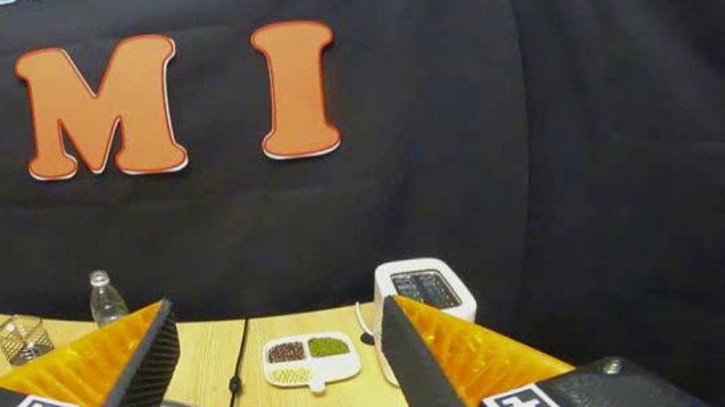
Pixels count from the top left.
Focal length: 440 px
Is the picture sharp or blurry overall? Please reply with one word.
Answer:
Blurry
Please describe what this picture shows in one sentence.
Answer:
Two gripper fingers with orange inner surfaces reach towards a light wooden table holding a clear bottle, a divided white dish of small bean-like or grain-like pieces and a white device, with large orange letters on a black backdrop behind.
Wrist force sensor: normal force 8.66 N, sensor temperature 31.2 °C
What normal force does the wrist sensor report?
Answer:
8.66 N
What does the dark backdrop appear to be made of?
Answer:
Black fabric
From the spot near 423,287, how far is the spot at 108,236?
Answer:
61.8 centimetres
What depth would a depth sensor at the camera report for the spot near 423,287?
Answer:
58.5 centimetres
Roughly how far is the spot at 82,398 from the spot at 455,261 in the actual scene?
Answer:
91.6 centimetres
